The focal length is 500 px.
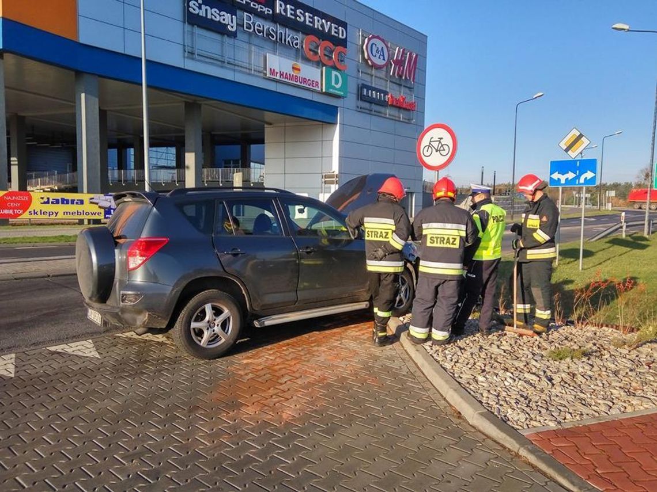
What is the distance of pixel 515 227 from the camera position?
20.9 feet

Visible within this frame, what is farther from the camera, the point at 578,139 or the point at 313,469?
the point at 578,139

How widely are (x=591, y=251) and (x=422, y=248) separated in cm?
1238

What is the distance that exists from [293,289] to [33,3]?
62.8ft

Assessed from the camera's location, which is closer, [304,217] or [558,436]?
[558,436]

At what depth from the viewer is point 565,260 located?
13.1 metres

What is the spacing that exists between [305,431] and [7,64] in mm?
23751

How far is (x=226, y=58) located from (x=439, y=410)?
2413 cm

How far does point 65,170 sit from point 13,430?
200ft

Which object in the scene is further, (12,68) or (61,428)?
(12,68)

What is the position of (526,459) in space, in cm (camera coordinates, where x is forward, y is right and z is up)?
(321, 128, -138)

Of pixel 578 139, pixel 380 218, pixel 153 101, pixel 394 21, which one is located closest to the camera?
pixel 380 218

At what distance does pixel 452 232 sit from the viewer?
16.9 ft

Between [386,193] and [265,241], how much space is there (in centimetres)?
145

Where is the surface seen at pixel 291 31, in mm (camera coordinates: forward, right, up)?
(27328, -2050, 11823)

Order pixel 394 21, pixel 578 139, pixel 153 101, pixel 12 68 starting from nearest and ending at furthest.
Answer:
pixel 578 139 < pixel 12 68 < pixel 153 101 < pixel 394 21

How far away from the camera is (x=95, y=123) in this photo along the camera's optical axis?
21.9m

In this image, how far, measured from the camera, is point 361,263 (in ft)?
20.4

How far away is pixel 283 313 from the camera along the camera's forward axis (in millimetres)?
5617

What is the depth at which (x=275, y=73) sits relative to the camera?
26672mm

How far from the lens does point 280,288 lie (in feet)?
18.1

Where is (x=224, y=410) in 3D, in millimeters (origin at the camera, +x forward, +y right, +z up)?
(3914, -822, -1302)

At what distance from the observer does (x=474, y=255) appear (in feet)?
19.0
